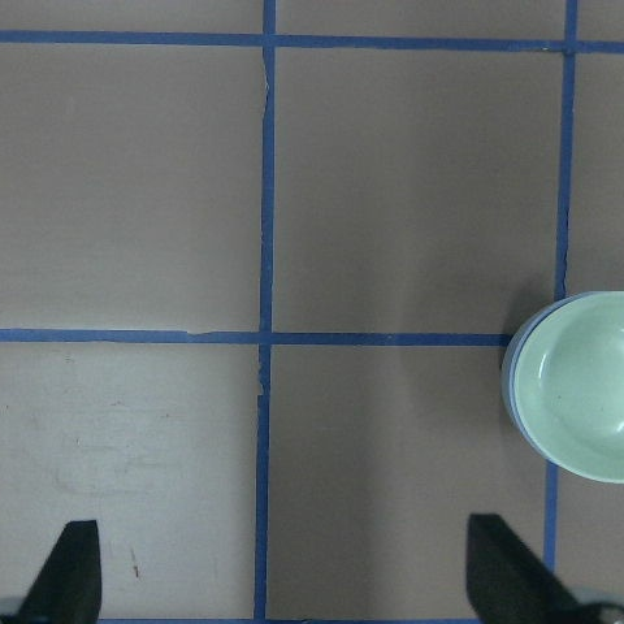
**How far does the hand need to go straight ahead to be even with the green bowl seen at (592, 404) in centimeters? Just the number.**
32.3

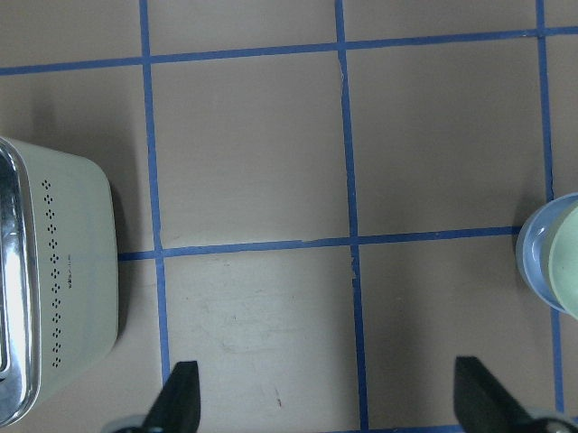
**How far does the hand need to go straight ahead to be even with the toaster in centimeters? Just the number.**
22.6

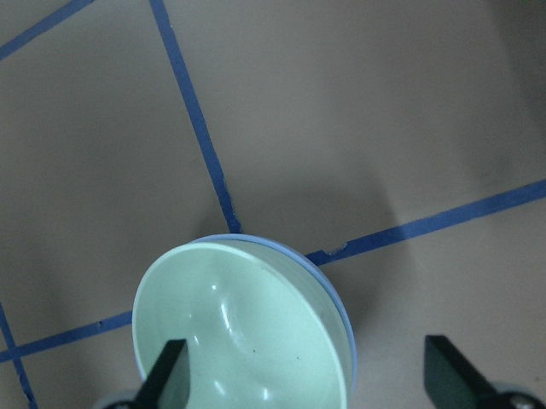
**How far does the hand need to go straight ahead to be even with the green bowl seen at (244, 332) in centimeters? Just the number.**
10.9

